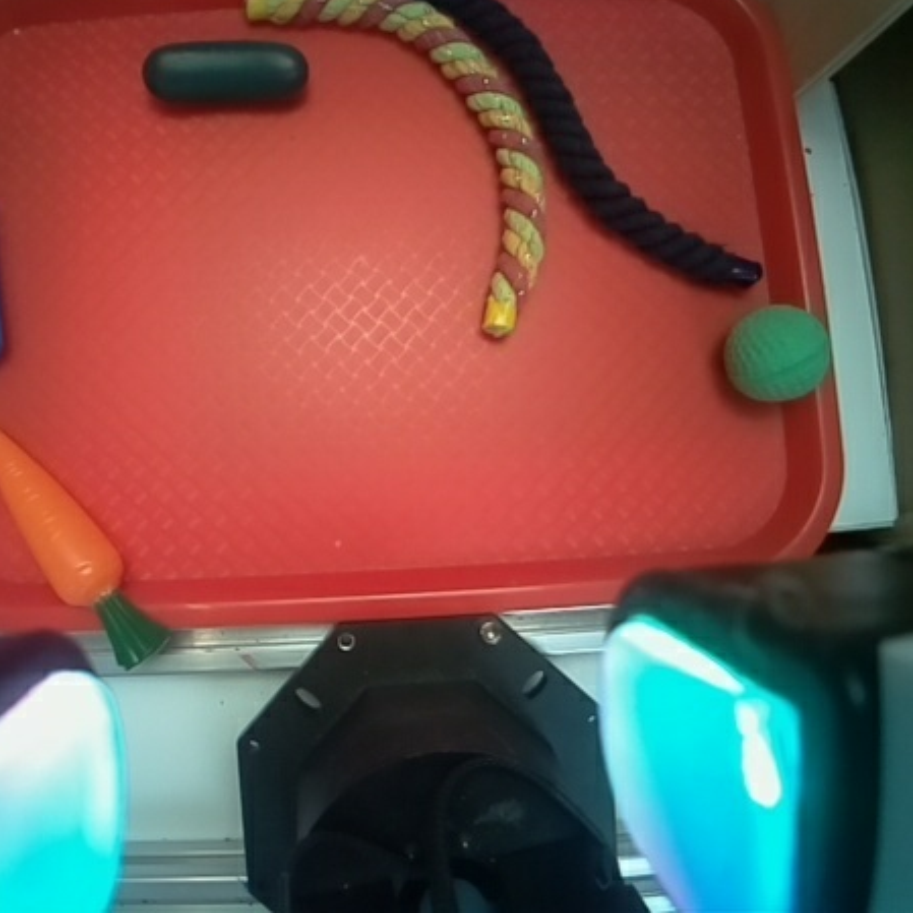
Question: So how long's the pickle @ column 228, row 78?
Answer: approx. 7.4 centimetres

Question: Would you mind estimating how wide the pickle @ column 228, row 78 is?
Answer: approx. 2.7 centimetres

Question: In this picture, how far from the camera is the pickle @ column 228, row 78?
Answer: approx. 29.1 centimetres

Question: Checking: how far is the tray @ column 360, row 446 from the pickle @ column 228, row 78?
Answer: approx. 17.3 centimetres

